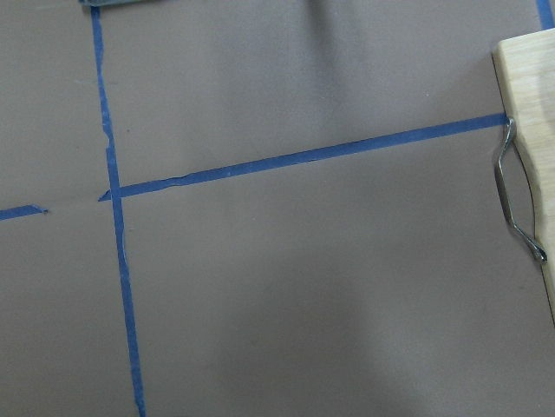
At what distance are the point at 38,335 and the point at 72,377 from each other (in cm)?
5.4

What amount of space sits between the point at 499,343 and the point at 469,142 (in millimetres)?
167

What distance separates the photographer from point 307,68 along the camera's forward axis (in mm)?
366

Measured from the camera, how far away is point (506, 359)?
32.4cm

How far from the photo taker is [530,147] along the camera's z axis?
317 mm

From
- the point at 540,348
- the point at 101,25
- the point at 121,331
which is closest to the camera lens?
the point at 540,348

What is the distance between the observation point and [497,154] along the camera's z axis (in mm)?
335

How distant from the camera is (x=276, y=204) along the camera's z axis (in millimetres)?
363

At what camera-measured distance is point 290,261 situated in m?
0.357

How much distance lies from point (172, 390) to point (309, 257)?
0.575ft

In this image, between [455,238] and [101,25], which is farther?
[101,25]

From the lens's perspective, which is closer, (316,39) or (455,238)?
(455,238)

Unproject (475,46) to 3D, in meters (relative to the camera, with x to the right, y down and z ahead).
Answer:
(0.169, -0.138, 0.344)

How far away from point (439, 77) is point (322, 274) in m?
0.199

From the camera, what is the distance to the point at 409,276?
13.40 inches

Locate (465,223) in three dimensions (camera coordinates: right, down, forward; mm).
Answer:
(156, 14, 336)

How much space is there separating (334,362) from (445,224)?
0.151 meters

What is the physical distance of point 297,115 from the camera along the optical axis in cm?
36.5

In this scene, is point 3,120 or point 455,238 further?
point 3,120

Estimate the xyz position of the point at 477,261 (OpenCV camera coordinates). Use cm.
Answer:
(16.5, 4.5, 33.2)

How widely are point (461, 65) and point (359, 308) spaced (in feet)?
0.744

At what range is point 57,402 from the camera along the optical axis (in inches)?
15.11

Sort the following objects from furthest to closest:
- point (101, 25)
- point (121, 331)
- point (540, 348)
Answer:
point (101, 25) → point (121, 331) → point (540, 348)
